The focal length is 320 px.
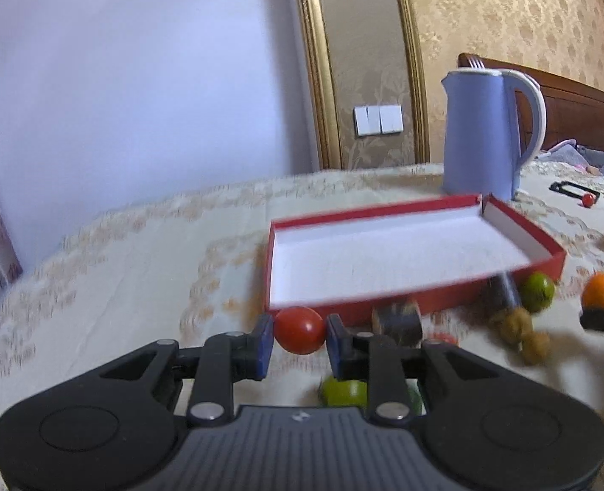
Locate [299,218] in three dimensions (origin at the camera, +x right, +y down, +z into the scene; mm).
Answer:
(-4, -36, 414)

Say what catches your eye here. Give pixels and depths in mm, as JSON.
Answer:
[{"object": "red tomato", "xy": [299, 330], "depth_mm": 139}, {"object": "empty red box", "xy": [445, 299], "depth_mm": 252}]

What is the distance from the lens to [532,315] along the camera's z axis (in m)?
0.23

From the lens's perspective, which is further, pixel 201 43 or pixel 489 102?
pixel 201 43

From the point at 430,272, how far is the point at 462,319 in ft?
0.26

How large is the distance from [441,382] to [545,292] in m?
0.24

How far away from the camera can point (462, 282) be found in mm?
243

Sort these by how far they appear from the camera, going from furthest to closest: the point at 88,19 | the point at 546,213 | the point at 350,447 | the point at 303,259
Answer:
the point at 88,19
the point at 546,213
the point at 303,259
the point at 350,447

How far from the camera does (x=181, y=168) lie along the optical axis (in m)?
0.95

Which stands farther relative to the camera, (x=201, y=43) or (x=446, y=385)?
(x=201, y=43)

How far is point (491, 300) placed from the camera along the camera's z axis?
0.23 meters

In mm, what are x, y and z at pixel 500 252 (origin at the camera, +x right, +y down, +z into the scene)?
(241, 9, 329)

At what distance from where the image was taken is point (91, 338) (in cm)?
27.8

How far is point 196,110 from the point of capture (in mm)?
898

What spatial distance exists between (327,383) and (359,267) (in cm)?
17.9

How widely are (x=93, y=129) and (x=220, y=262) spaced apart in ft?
2.68

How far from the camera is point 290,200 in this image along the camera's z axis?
1.910 feet

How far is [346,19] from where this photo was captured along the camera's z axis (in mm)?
812
